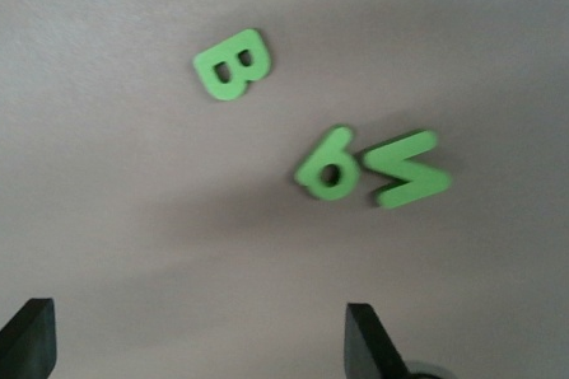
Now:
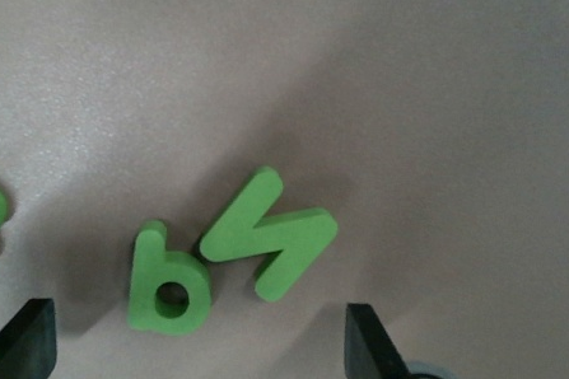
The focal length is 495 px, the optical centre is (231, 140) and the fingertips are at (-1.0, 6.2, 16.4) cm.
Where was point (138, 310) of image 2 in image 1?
[307, 170]
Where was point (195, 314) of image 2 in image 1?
[337, 192]
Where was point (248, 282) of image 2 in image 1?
[373, 192]
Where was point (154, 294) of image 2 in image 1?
[322, 167]
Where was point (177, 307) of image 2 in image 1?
[329, 183]
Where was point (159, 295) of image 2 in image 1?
[324, 170]
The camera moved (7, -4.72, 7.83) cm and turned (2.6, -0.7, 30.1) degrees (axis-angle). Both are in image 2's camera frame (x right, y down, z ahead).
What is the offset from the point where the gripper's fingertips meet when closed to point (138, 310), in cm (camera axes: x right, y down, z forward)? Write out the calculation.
In image 1: (307, 170)
Lens distortion: small
Corrected for the turn = (307, 170) rotated by (-2.6, 0.7, -30.1) degrees = (324, 148)
Disparity in x = 324 - 138 = 186 px
Pixels from centre = 324 - 231 = 93 px
Depth = (focal length * move right - pixels from centre * move ahead) / disparity = (495 * 7 - 93 * 7.83) / 186 = (3465 - 728.19) / 186 = 2736.81 / 186 = 14.7 cm
Right of the camera = (x - centre x) * depth / focal length = (138 - 231) * 14.7 / 495 = -2.8 cm
Down from the camera = (y - centre y) * depth / focal length = (310 - 140) * 14.7 / 495 = 5.0 cm
Offset = (right, down, depth) - fingertips = (-2.8, 5.0, 14.7) - (-1.0, 6.2, 16.4) = (-1.8, -1.2, -1.7) cm
Between the fingers? maybe
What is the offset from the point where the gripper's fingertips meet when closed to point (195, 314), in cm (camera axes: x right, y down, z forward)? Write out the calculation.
In image 1: (337, 192)
Lens distortion: small
Corrected for the turn = (337, 192) rotated by (-2.6, 0.7, -30.1) degrees = (361, 152)
Disparity in x = 361 - 195 = 166 px
Pixels from centre = 361 - 231 = 130 px
Depth = (focal length * move right - pixels from centre * move ahead) / disparity = (495 * 7 - 130 * 7.83) / 166 = (3465 - 1017.9) / 166 = 2447.1 / 166 = 14.7 cm
Right of the camera = (x - centre x) * depth / focal length = (195 - 231) * 14.7 / 495 = -1.1 cm
Down from the camera = (y - centre y) * depth / focal length = (314 - 140) * 14.7 / 495 = 5.2 cm
Offset = (right, down, depth) - fingertips = (-1.1, 5.2, 14.7) - (-1.0, 6.2, 16.4) = (-0.1, -1.0, -1.7) cm
Between the fingers? maybe
